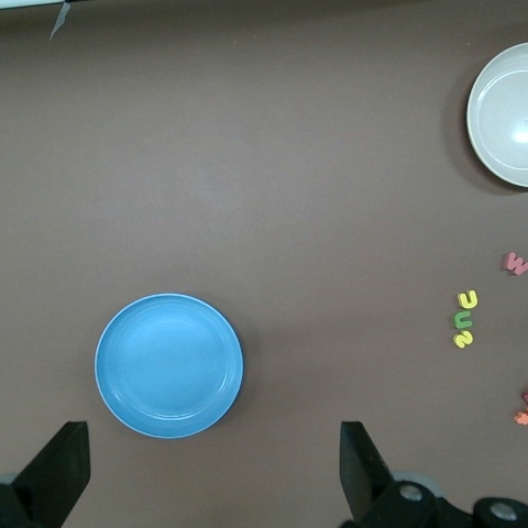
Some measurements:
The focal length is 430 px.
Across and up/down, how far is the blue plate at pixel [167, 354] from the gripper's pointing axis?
left 95 mm, down 94 mm
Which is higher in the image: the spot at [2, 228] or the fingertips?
the spot at [2, 228]
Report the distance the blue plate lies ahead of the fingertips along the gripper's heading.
419 mm
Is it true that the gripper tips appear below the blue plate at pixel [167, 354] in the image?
yes
